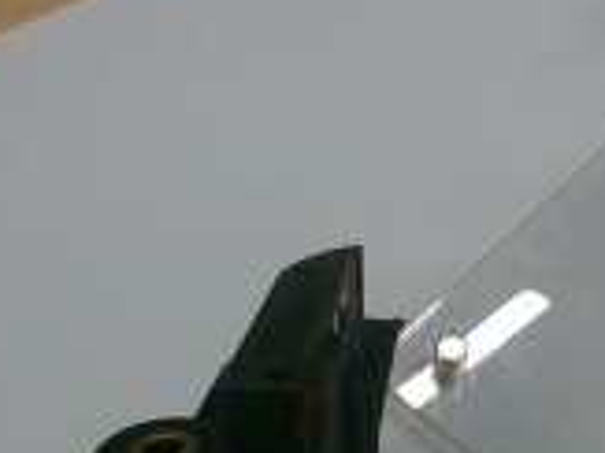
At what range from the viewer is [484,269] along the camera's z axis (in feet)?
0.706

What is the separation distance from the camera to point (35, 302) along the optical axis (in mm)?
222

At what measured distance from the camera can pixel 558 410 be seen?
0.185m

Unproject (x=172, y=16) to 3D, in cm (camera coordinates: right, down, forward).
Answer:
(-4.4, -7.3, 30.2)

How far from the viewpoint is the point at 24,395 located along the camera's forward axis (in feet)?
0.667

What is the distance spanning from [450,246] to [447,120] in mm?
52

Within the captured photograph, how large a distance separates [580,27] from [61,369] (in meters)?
0.205

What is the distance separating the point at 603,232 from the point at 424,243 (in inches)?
2.01

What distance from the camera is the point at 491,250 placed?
0.220m

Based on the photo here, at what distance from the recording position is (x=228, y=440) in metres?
0.076

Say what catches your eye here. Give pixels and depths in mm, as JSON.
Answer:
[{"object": "short peg", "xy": [450, 358], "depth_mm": 194}]

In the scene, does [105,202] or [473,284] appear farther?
[105,202]

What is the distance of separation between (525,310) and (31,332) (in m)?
0.126

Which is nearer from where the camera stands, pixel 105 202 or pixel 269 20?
pixel 105 202

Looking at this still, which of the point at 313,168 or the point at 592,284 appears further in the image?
the point at 313,168

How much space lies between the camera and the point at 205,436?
0.248 ft

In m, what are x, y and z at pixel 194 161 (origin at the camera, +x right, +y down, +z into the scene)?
(-0.031, -0.019, 0.252)

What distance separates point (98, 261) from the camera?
0.754ft
